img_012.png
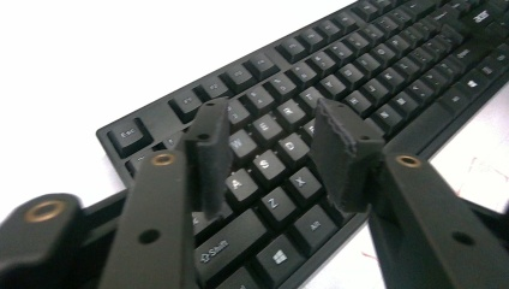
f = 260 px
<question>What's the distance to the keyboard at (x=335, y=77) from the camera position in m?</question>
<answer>0.17</answer>
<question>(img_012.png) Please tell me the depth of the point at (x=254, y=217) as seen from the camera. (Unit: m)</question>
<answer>0.13</answer>
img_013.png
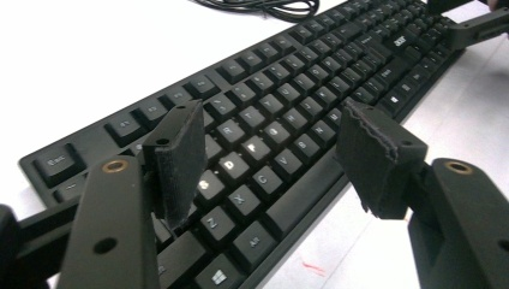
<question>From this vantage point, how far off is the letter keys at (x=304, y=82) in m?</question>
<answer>0.20</answer>
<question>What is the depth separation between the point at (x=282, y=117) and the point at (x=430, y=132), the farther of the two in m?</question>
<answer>0.05</answer>
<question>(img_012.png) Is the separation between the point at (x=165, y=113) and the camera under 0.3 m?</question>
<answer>yes</answer>
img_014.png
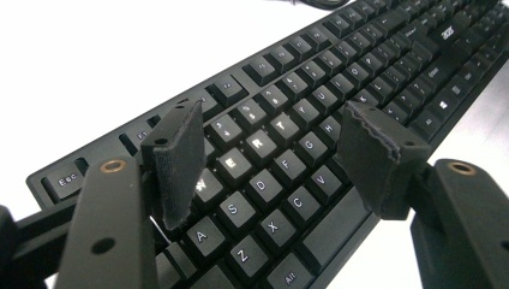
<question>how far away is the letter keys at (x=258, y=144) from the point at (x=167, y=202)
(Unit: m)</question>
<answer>0.07</answer>
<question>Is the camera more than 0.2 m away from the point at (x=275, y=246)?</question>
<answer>no</answer>
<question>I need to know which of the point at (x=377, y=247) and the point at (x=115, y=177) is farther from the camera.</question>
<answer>point at (x=377, y=247)</answer>
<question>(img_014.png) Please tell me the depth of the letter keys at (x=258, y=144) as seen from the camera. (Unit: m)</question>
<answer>0.14</answer>
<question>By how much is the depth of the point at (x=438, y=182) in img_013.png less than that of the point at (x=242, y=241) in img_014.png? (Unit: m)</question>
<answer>0.05</answer>
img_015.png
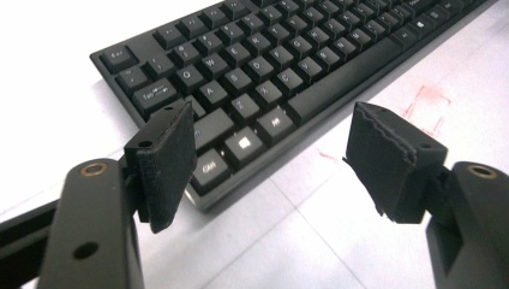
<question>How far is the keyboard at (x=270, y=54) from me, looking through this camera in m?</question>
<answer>0.18</answer>
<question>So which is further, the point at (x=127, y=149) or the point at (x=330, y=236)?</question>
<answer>point at (x=330, y=236)</answer>
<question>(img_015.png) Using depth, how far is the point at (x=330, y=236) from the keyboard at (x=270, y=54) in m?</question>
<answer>0.12</answer>
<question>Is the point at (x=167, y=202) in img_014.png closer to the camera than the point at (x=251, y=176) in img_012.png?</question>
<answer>yes</answer>
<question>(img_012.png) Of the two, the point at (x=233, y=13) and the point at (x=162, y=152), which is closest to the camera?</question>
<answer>point at (x=162, y=152)</answer>
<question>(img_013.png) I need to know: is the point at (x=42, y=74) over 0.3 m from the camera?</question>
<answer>no</answer>
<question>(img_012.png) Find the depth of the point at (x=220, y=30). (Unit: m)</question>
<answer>0.22</answer>
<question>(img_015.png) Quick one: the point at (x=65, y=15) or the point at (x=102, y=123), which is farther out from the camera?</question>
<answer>point at (x=65, y=15)</answer>
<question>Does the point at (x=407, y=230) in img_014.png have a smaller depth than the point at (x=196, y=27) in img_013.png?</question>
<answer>yes</answer>
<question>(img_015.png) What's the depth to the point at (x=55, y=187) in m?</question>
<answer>0.14</answer>
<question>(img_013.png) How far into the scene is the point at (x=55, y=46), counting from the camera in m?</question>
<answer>0.20</answer>
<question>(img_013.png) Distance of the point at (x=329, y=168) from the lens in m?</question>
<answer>0.17</answer>
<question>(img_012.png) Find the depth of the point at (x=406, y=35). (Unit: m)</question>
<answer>0.20</answer>
